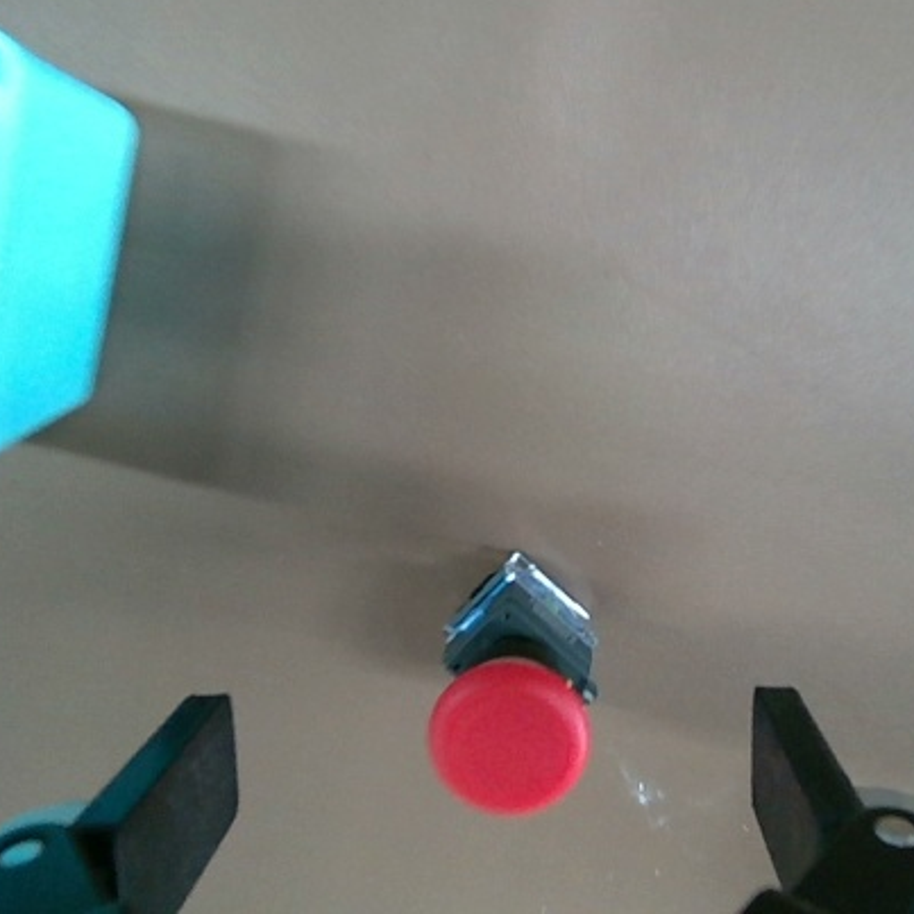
Along the tool axis, the red button at [509, 735] sits beyond the tool tip by 0.04 metres.
